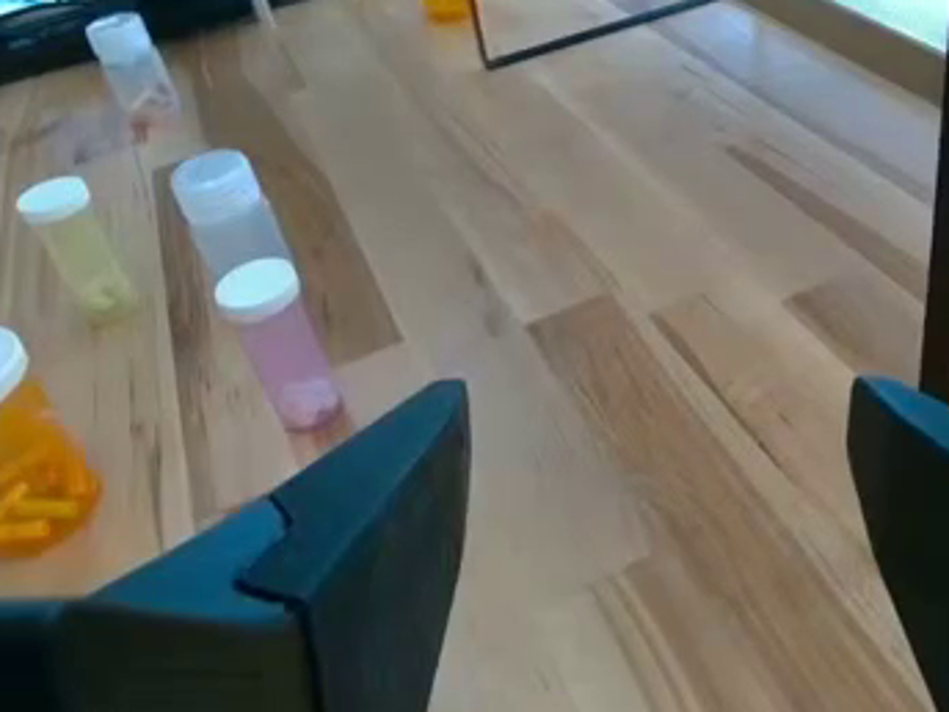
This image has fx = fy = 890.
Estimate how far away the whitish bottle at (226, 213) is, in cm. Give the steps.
Actual size: about 3.1 cm
Edges: (191, 228), (262, 198)
Size in pixels = sqrt((262 - 191)^2 + (228 - 198)^2) = 77 px
Distance = focal length * actual size / size in pixels = 890 * 3.1 / 77 = 35.8 cm
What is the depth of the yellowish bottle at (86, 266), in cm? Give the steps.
Actual size: about 6.5 cm
Edges: (43, 180), (111, 316)
Size in pixels = sqrt((111 - 43)^2 + (316 - 180)^2) = 152 px
Distance = focal length * actual size / size in pixels = 890 * 6.5 / 152 = 38.1 cm
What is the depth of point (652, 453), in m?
0.295
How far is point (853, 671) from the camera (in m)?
0.229
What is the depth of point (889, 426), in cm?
9.3
